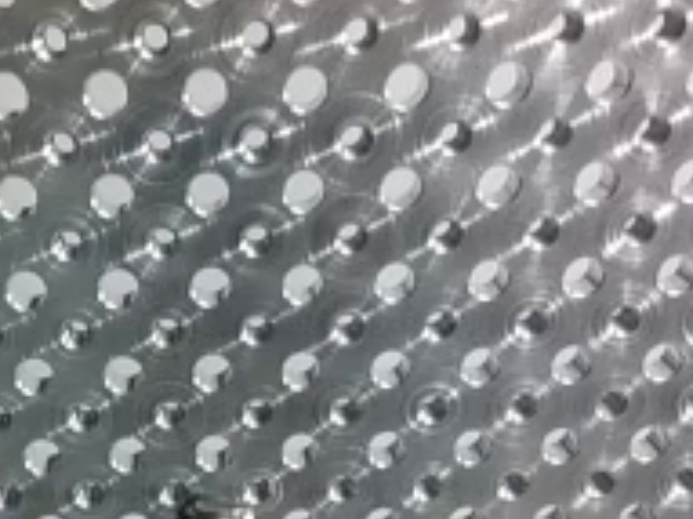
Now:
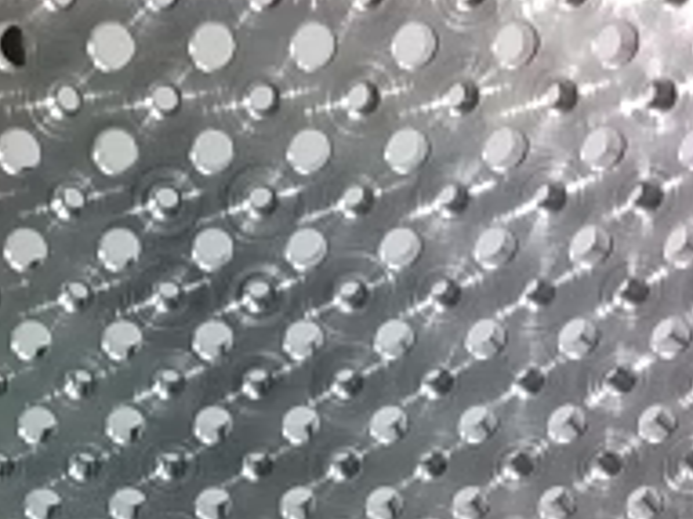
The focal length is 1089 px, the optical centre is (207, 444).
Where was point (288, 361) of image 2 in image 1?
[288, 216]
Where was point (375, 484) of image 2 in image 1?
[381, 347]
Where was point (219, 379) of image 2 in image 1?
[215, 237]
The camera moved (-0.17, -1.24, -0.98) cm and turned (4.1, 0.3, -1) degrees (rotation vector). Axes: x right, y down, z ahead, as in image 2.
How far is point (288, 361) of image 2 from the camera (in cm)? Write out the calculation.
Match in image 1: (288, 216)
Lens distortion: small
Corrected for the turn = (288, 216) rotated by (-4.1, -0.3, 1) degrees = (285, 298)
Parallax in y = 298 - 361 = -63 px
Pixels from centre = 298 - 444 = -146 px
Depth = (focal length × move down - pixels from centre × move ahead) / parallax = (1089 × (-1.24) - (-146) × (-0.98)) / (-63) = (-1350.36 - 143.08) / (-63) = -1493.44 / (-63) = 23.7 cm
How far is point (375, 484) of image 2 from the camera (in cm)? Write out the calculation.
Match in image 1: (381, 347)
Lens distortion: small
Corrected for the turn = (381, 347) rotated by (-4.1, -0.3, 1) degrees = (376, 428)
Parallax in y = 428 - 484 = -56 px
Pixels from centre = 428 - 444 = -16 px
Depth = (focal length × move down - pixels from centre × move ahead) / parallax = (1089 × (-1.24) - (-16) × (-0.98)) / (-56) = (-1350.36 - 15.68) / (-56) = -1366.04 / (-56) = 24.4 cm
